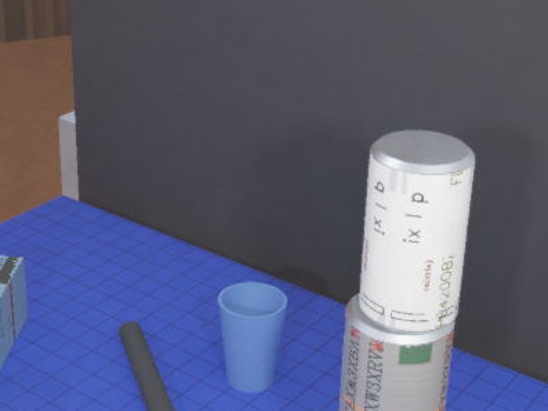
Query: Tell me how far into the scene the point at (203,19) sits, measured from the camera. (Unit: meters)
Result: 1.27
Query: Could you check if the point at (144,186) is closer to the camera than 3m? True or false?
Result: true
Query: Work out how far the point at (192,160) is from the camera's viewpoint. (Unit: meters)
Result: 1.36
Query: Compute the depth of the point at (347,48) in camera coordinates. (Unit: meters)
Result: 1.16
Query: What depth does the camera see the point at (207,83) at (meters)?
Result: 1.30
